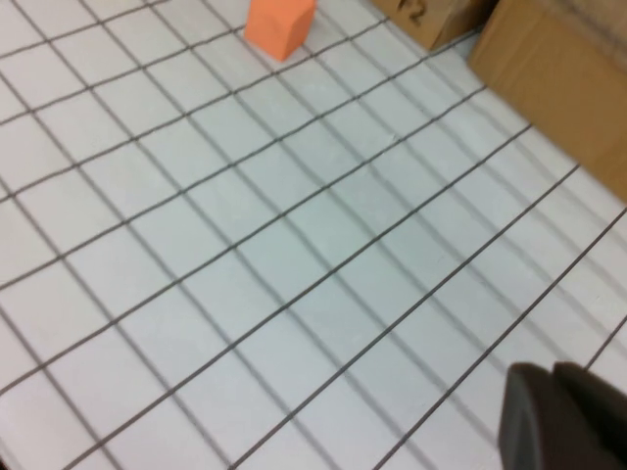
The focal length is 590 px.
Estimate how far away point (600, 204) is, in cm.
44.1
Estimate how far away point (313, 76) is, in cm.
43.4
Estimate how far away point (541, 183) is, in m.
0.437
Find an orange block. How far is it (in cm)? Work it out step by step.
Position in the image: (277, 24)
Edges: (247, 20), (307, 32)
Apparent size = sqrt((307 - 247)^2 + (32 - 20)^2) = 61 px
Physical size ≈ 4.4 cm
Distance = focal length * physical size / apparent size = 590 * 4.4 / 61 = 42.6 cm
